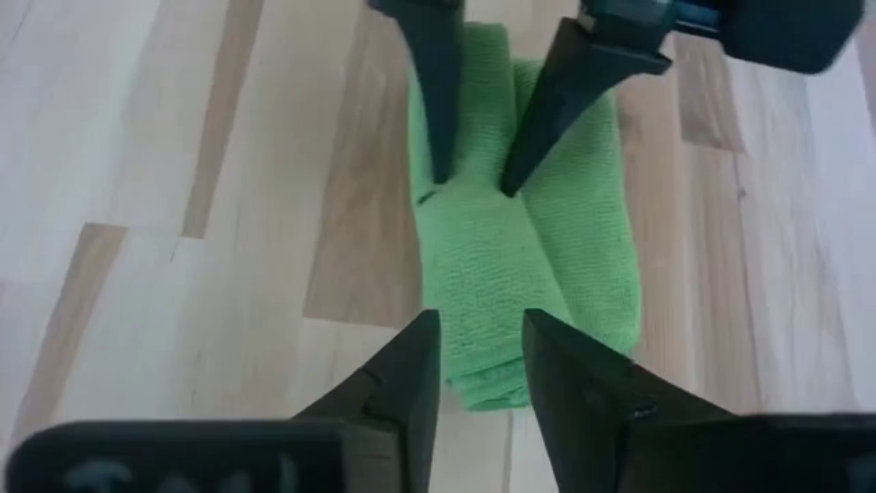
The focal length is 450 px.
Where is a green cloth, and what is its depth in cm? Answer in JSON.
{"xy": [534, 251], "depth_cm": 19.6}
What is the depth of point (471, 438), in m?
0.178
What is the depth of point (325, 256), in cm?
18.6
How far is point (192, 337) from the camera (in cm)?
16.8
